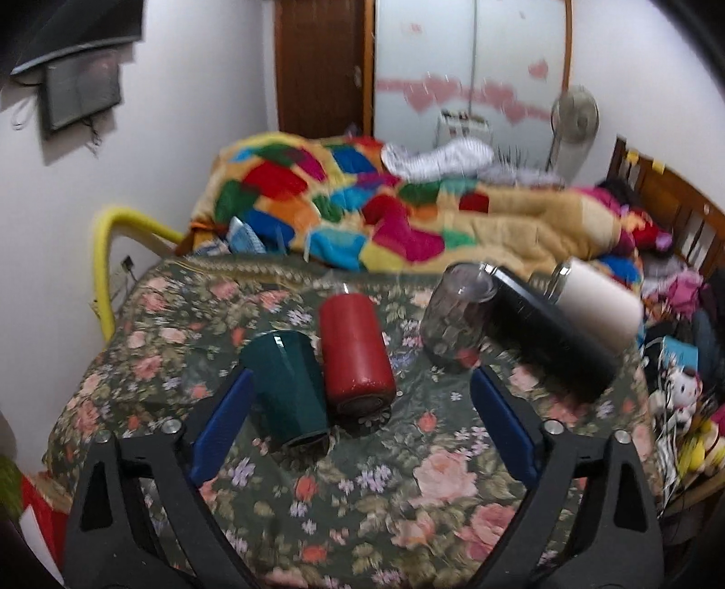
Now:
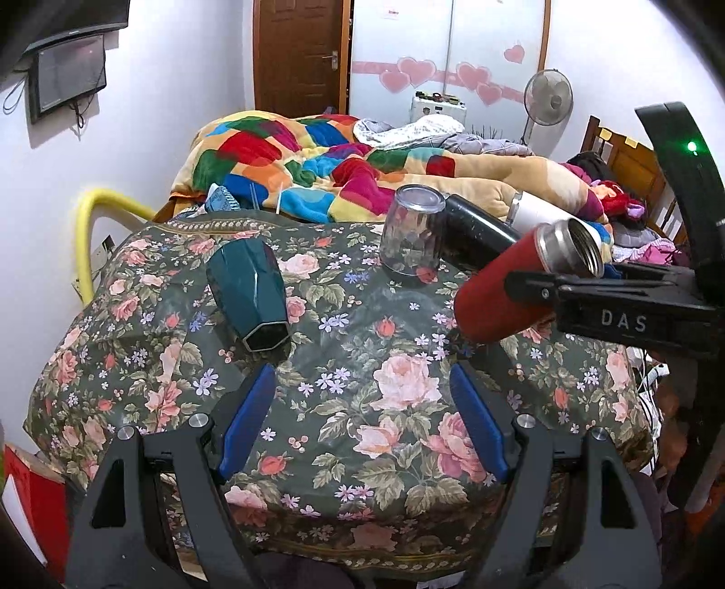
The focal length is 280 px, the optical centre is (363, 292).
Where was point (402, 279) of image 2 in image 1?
[444, 364]
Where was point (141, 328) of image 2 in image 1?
[165, 395]
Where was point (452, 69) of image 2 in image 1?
[477, 87]
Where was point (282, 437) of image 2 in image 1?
[322, 530]
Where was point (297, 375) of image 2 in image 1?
[337, 472]
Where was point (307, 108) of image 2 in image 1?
[331, 125]
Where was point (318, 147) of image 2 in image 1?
[346, 175]
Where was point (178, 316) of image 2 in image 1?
[205, 386]
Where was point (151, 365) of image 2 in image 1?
hidden
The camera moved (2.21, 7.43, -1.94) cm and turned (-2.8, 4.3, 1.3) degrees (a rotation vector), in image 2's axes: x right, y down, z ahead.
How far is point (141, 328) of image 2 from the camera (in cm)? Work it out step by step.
In image 1: (165, 395)
Lens distortion: too large to triangulate
Estimated depth ≈ 27.1 cm
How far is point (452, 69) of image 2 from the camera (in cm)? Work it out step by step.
In image 1: (477, 87)
Lens distortion: too large to triangulate
Estimated depth ≈ 148.7 cm
